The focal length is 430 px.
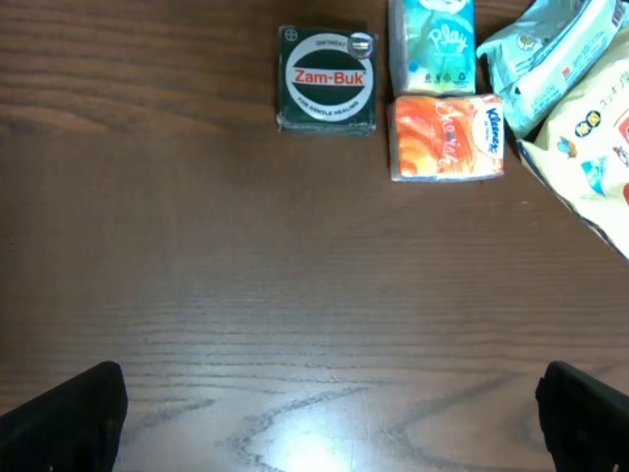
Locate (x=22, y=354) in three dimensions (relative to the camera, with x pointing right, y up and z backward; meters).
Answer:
(-0.189, -0.077, -0.281)

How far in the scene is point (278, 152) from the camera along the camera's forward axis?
29.2 cm

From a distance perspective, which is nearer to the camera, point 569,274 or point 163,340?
point 163,340

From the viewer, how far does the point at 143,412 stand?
289mm

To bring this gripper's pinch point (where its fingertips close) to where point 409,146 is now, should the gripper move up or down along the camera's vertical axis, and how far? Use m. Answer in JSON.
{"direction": "up", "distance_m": 0.091}

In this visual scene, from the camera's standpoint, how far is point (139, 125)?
284 millimetres

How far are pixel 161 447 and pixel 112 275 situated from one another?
4.77 inches

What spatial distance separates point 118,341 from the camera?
11.26 inches

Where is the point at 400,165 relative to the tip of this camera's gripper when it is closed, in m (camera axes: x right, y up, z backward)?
(0.053, 0.079, -0.177)

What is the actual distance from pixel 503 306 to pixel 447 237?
6.7cm

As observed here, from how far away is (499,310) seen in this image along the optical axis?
0.310 metres

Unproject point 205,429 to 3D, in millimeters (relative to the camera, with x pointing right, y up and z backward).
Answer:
(-75, -132, -293)

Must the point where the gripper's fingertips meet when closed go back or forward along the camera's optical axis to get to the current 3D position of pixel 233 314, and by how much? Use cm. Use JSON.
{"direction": "forward", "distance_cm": 19.7}

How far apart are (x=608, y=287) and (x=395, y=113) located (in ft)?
0.709

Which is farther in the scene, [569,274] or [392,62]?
[569,274]

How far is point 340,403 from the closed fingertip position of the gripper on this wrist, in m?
0.223

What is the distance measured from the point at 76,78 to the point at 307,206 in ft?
0.561

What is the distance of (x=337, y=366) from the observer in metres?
0.300

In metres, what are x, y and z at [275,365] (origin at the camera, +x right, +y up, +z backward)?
(-0.027, -0.089, -0.296)

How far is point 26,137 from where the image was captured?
278mm

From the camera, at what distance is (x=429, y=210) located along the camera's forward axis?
0.993ft

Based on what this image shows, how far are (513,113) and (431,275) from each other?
0.411ft

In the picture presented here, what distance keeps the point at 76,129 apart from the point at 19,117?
36 mm

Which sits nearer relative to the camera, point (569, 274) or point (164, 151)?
point (164, 151)

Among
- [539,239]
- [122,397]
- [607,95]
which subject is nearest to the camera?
[122,397]

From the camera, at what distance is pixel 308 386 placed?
0.298 meters

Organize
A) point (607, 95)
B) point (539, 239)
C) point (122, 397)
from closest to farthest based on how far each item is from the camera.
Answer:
point (122, 397), point (607, 95), point (539, 239)
